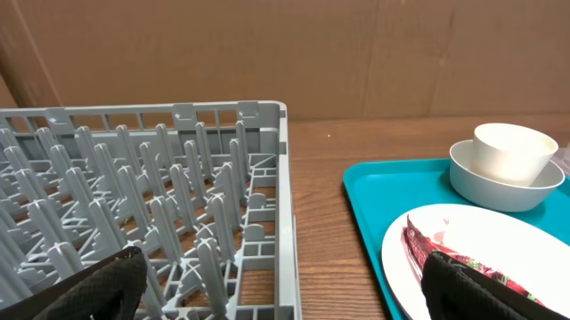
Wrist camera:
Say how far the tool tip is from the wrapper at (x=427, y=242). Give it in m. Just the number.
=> 0.236
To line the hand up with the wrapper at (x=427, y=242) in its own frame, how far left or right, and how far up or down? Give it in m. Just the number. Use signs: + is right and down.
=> [0.139, 0.122]
